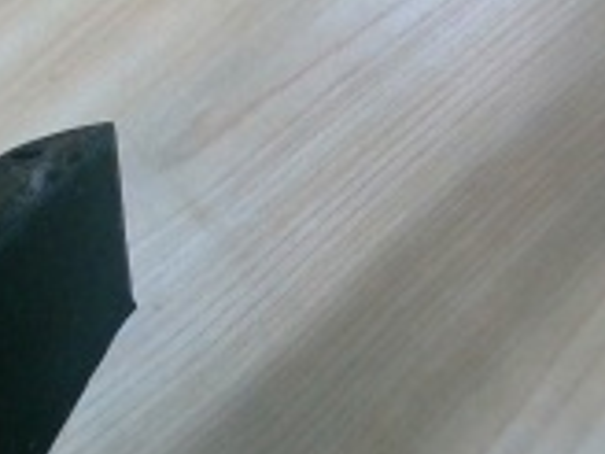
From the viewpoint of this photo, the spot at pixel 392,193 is 8 inches away.
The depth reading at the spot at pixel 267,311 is 8 inches.
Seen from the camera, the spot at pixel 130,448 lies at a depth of 8 inches.
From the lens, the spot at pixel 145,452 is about 8 inches away.
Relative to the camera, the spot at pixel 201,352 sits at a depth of 8 inches.
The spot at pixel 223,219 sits 8 inches from the camera.
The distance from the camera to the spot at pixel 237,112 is 8 inches.
